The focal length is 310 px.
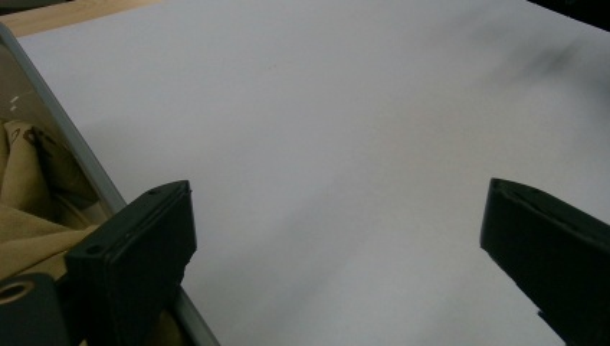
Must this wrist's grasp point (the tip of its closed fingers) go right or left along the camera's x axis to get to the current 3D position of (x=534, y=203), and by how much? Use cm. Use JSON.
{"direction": "right", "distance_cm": 4.6}

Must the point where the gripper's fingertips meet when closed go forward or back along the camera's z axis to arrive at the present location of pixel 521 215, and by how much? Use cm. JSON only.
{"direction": "back", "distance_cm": 3.7}

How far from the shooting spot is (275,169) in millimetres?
229

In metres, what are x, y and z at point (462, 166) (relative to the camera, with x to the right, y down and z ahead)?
(0.126, -0.005, 0.250)

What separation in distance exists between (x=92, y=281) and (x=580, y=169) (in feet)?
1.112

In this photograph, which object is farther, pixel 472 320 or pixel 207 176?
pixel 207 176

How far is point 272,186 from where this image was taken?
0.220 metres

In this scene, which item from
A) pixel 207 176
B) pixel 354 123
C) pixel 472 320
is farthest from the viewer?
pixel 354 123

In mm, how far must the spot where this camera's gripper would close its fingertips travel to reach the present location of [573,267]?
68

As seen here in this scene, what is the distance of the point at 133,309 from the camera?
6.2 cm

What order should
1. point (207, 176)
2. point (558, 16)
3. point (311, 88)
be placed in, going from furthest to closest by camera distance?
1. point (558, 16)
2. point (311, 88)
3. point (207, 176)

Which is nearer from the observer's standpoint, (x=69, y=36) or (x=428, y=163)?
(x=428, y=163)

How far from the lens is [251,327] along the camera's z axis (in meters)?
0.164

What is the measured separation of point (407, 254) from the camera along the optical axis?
0.650 ft

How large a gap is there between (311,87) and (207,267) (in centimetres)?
18.6

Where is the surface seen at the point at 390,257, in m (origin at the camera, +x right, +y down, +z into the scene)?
(0.054, 0.053, 0.196)

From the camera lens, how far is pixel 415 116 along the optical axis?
28.2 cm

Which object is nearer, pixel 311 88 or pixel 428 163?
pixel 428 163

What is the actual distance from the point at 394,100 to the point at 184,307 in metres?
0.265

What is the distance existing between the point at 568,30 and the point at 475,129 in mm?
291

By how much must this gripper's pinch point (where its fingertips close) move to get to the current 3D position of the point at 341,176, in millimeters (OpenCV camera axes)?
(17, -5, 118)

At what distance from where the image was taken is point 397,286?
0.607ft

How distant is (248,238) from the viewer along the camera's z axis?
0.195 meters

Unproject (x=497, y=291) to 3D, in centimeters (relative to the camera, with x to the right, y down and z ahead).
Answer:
(11.7, 7.2, 18.9)

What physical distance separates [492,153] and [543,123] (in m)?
0.081

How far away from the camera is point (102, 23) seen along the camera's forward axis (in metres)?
0.324

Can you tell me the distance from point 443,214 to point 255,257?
133 mm
